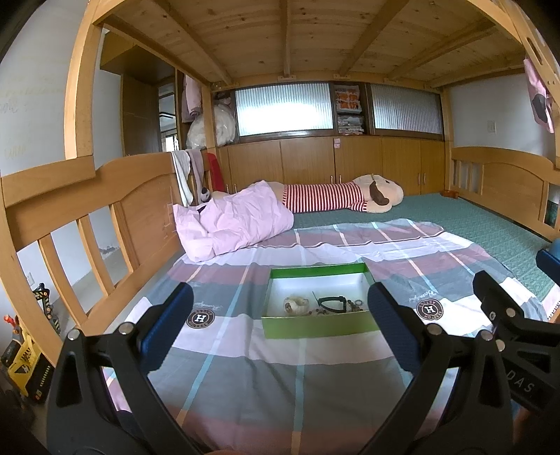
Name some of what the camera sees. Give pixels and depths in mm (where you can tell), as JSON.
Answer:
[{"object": "pale beaded bracelet", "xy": [296, 303]}, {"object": "plaid sheet", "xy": [245, 385], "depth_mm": 319}, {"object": "green box", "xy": [317, 324], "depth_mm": 415}, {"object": "black watch", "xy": [331, 303], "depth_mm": 533}]

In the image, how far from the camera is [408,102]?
133.5 cm

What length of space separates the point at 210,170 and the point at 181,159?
1.401 feet

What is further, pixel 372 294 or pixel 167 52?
pixel 167 52

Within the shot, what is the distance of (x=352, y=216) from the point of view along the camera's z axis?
1.176 meters

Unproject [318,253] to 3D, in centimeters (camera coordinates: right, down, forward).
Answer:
(14.7, 11.8, 81.2)

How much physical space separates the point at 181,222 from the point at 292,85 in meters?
1.251

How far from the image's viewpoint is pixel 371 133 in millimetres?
1466

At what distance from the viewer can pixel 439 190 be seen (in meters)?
1.512

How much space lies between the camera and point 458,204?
117.2 cm

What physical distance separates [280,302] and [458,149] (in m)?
1.804

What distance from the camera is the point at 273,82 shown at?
4.181ft

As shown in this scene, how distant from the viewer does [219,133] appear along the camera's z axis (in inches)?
55.39

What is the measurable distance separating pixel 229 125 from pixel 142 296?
1266 millimetres

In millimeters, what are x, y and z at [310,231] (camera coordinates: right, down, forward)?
(148, 46, 1022)

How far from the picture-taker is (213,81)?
1229mm

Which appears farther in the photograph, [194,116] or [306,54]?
[194,116]

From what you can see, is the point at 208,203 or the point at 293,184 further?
the point at 293,184
